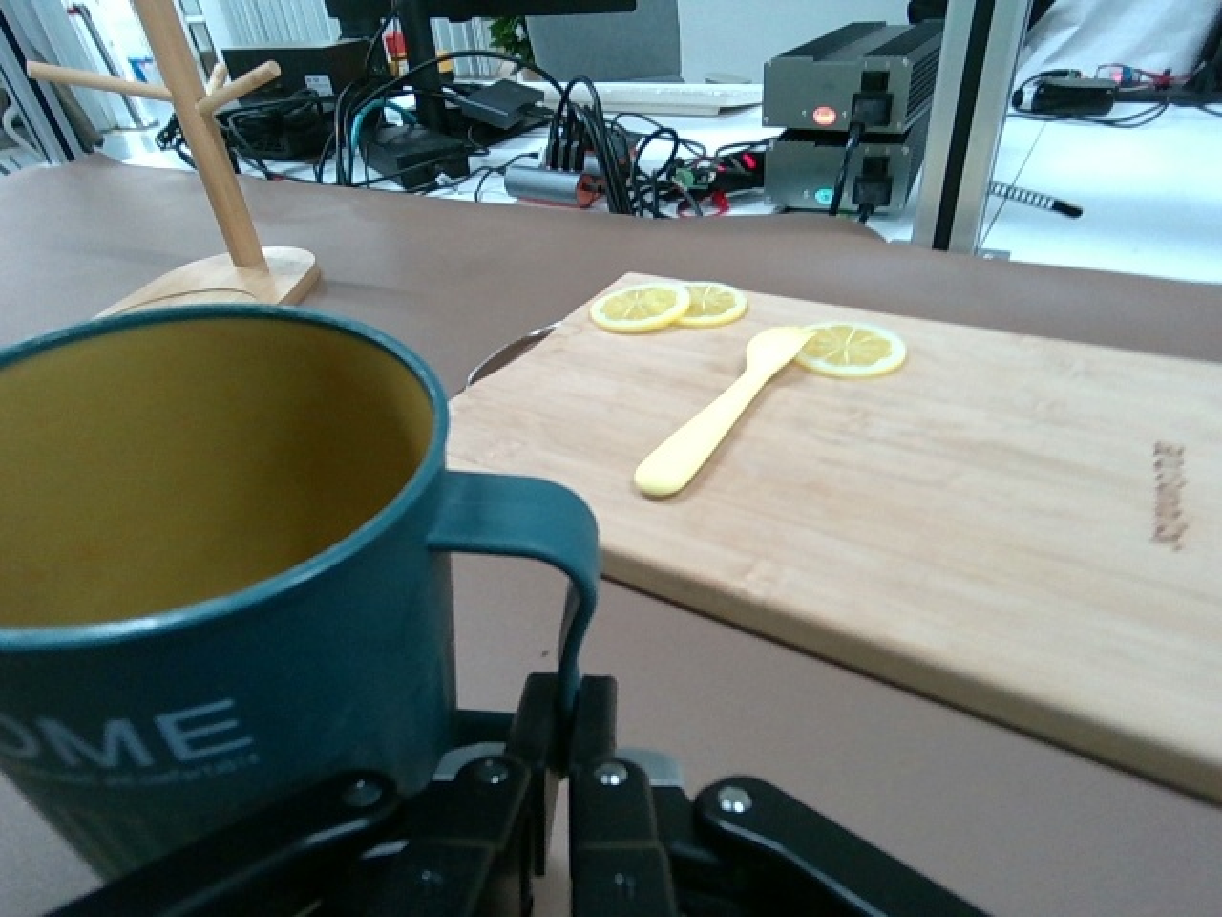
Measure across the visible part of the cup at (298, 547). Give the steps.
True size ≈ 7.8 cm
Opposite edges: (298, 310), (298, 788)
Apparent size = 788 - 310 = 478 px
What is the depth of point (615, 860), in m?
0.09
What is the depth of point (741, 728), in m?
0.23
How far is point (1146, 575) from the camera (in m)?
0.24
